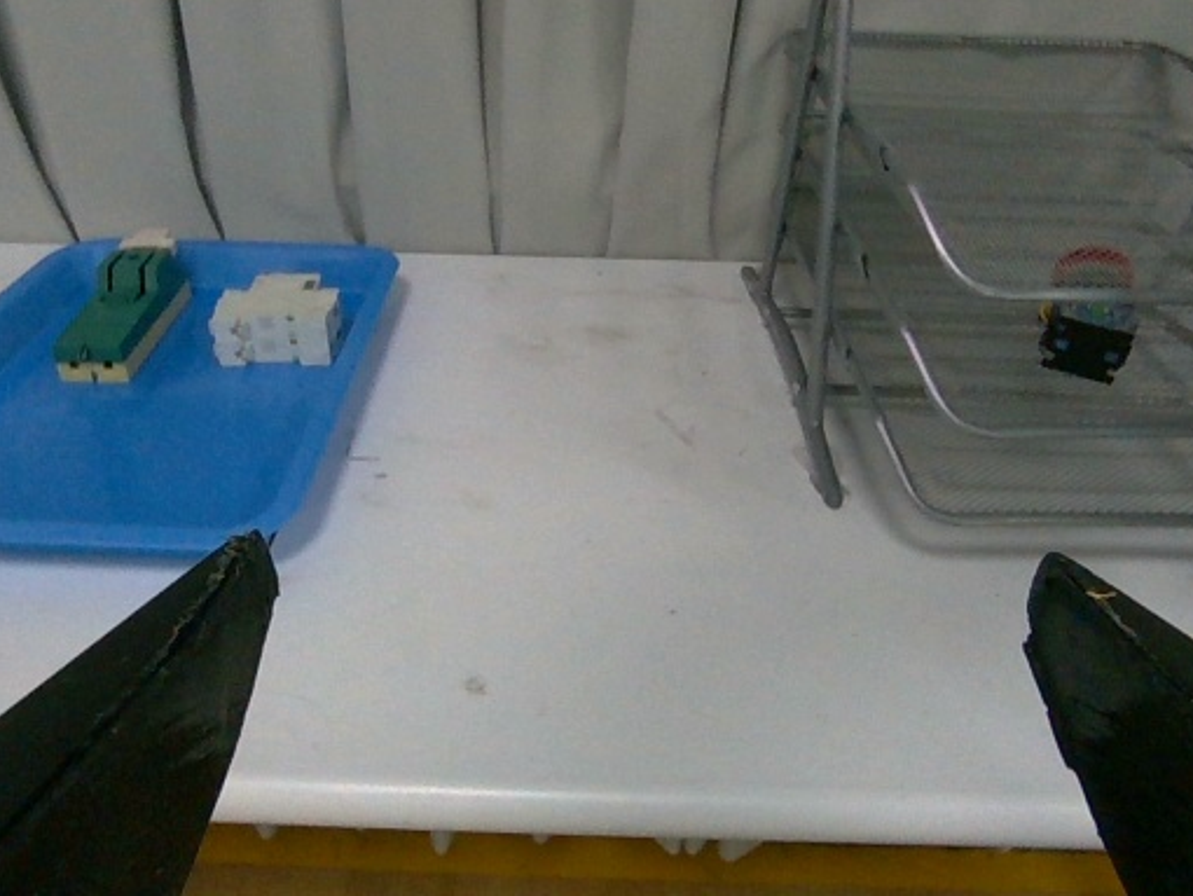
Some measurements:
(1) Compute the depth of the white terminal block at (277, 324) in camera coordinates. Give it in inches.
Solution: 23.9
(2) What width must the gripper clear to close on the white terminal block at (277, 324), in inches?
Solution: 3.3
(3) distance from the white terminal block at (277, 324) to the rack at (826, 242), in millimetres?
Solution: 345
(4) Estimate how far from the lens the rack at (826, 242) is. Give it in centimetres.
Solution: 50.1
